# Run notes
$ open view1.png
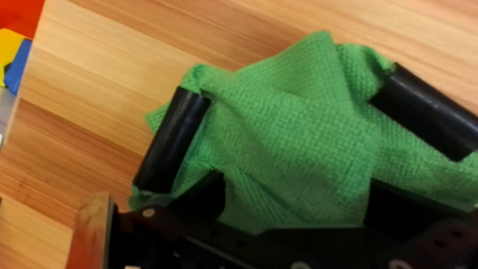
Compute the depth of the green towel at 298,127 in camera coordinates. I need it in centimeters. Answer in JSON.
{"result_cm": 12.6}
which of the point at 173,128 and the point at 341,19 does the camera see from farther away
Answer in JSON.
{"result": "point at 341,19"}
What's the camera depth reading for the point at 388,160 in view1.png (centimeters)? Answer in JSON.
{"result_cm": 13.5}
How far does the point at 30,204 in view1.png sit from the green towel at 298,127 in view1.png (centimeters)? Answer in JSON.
{"result_cm": 21.4}
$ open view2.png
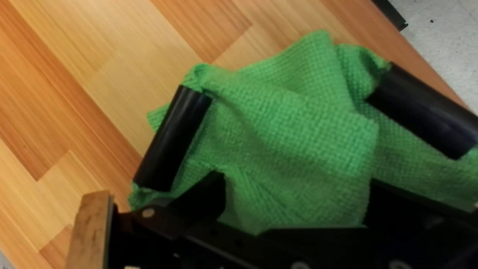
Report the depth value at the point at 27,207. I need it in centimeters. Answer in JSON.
{"result_cm": 17.6}
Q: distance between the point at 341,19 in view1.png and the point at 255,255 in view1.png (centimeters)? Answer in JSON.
{"result_cm": 14.3}
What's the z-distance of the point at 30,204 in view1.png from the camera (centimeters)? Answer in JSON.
{"result_cm": 21.0}
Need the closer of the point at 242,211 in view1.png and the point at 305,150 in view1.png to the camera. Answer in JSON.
{"result": "point at 305,150 in view1.png"}
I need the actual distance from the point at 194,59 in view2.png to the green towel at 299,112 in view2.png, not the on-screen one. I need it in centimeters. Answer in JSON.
{"result_cm": 7.1}
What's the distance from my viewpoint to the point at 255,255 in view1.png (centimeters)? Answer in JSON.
{"result_cm": 7.5}
